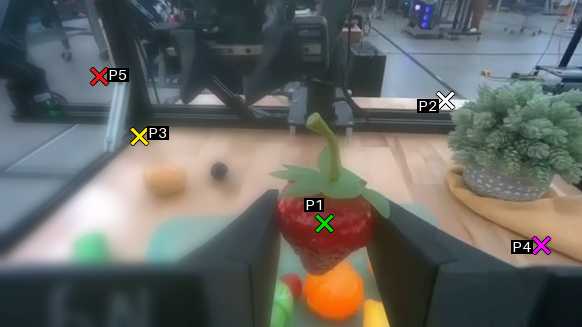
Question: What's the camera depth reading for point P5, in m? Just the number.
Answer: 3.32

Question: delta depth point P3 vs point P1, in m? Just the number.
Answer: 0.48

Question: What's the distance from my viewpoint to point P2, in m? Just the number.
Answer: 0.68

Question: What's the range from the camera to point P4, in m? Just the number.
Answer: 0.33

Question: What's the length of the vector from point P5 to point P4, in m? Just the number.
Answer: 4.02

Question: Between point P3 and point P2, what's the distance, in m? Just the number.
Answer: 0.66

